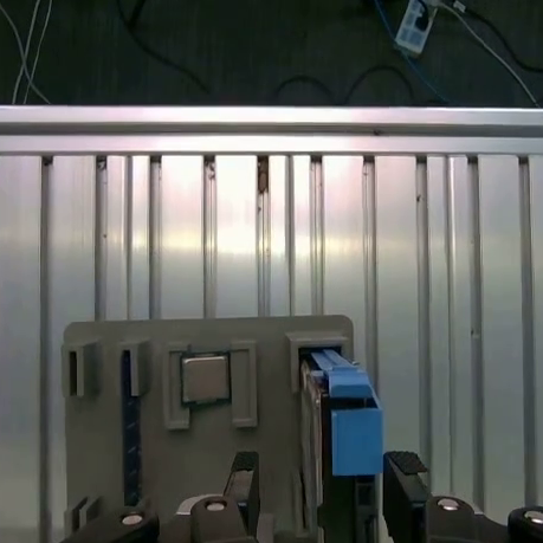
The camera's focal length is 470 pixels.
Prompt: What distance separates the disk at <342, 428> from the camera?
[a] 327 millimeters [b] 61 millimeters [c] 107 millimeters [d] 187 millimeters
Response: d

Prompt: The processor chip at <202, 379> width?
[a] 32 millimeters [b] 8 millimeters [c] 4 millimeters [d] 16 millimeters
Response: a

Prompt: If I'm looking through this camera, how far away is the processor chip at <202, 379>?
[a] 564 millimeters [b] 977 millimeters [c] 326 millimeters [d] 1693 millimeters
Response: c

